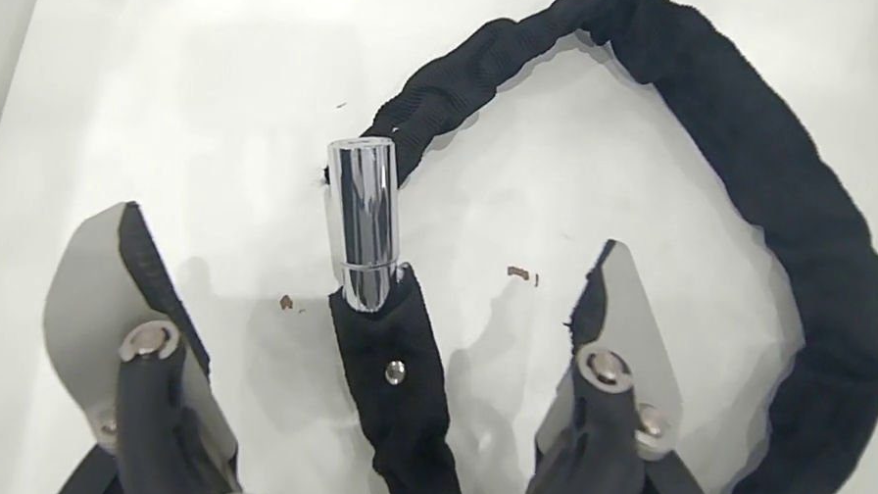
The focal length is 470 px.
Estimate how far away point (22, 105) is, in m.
0.169
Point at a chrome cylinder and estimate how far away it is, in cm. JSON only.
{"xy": [360, 167], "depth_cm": 12.1}
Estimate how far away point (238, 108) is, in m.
0.174
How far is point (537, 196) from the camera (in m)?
0.174
